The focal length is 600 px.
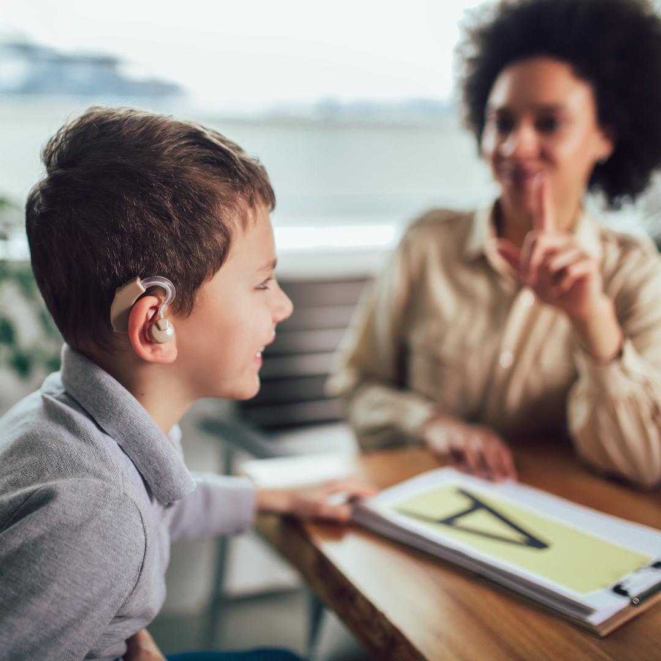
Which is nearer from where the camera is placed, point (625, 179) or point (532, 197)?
point (532, 197)

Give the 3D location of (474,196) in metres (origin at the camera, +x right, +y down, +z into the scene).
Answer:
(0.54, -0.50, 2.25)

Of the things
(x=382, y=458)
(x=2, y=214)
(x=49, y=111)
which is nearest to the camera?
(x=382, y=458)

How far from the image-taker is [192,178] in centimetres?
60

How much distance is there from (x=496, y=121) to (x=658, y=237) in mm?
717

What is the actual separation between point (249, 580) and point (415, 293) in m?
1.22

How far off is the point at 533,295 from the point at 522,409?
244 millimetres

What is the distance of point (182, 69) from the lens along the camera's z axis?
1.70 m

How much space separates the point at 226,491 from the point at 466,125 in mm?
1136

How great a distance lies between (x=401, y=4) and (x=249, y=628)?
1980 millimetres

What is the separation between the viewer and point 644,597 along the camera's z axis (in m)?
0.66

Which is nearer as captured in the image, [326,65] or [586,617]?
[586,617]

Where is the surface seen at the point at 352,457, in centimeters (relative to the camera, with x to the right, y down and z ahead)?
(4, 23, 107)

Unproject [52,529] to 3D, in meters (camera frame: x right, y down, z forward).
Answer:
(-0.23, 0.16, 0.49)

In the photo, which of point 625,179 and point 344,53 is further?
point 344,53

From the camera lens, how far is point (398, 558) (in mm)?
761

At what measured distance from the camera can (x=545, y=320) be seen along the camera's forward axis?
1252 millimetres

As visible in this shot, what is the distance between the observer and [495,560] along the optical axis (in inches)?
28.3

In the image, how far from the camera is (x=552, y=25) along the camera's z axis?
1238mm

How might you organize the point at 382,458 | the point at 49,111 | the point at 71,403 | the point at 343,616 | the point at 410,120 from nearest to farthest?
the point at 71,403 < the point at 343,616 < the point at 382,458 < the point at 49,111 < the point at 410,120

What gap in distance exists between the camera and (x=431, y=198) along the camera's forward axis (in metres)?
2.16

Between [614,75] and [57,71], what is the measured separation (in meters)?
1.38

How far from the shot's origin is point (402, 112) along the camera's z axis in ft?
6.64
